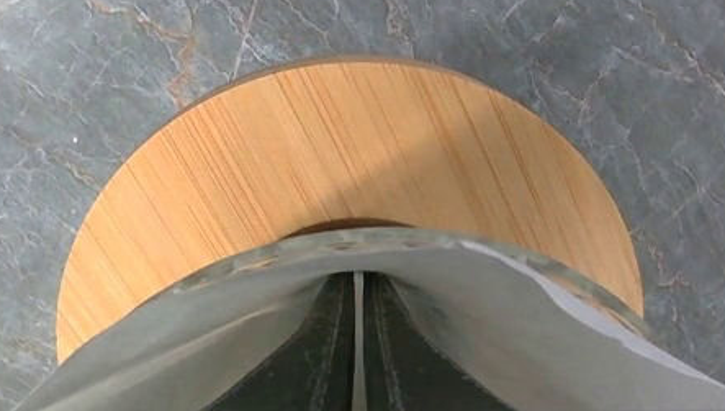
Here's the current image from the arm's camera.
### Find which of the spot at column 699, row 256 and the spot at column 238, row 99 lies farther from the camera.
The spot at column 699, row 256.

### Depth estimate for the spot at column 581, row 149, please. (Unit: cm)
28.6 cm.

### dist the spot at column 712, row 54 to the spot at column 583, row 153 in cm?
6.3 cm.

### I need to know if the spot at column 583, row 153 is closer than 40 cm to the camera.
Yes.

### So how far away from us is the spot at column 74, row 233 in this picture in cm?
28.4 cm.

